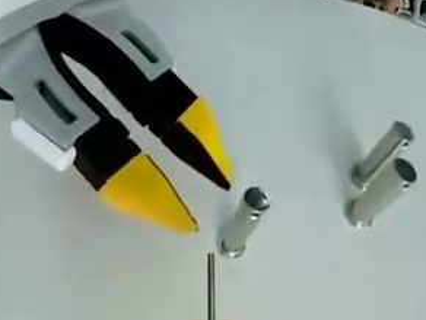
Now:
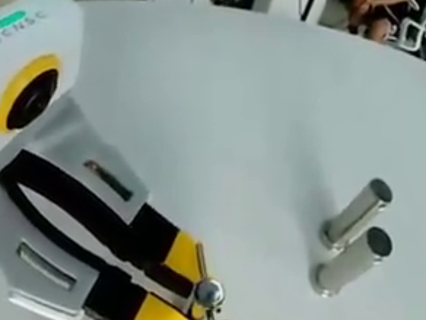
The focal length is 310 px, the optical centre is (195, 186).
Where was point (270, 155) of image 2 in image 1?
[300, 106]
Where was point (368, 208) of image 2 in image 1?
[392, 147]
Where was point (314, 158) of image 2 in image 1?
[339, 110]
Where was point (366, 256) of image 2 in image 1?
[394, 183]
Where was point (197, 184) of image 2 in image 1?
[236, 128]
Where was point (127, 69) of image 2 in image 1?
[163, 33]
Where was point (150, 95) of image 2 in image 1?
[187, 54]
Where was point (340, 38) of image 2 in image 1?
[357, 9]
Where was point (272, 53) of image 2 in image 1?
[294, 20]
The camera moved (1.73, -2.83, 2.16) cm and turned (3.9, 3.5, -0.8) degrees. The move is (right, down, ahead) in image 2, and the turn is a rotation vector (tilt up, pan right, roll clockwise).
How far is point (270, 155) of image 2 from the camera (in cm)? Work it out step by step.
Match in image 1: (300, 106)
Lens distortion: too large to triangulate
Estimated depth ≈ 26.1 cm
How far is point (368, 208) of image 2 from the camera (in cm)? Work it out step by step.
Match in image 1: (392, 147)
Lens distortion: too large to triangulate
Estimated depth ≈ 17.8 cm
